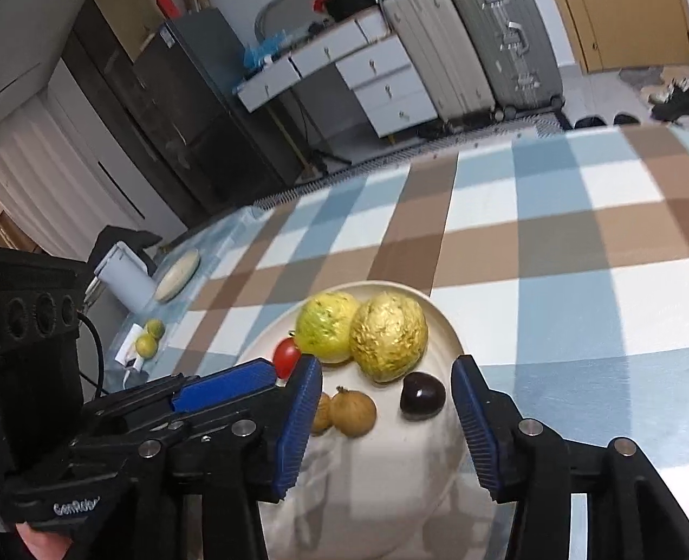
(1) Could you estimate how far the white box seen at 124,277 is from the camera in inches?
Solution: 42.4
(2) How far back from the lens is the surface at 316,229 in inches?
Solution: 17.9
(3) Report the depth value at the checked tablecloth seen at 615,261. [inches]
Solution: 7.1
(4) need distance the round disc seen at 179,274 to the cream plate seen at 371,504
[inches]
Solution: 40.7
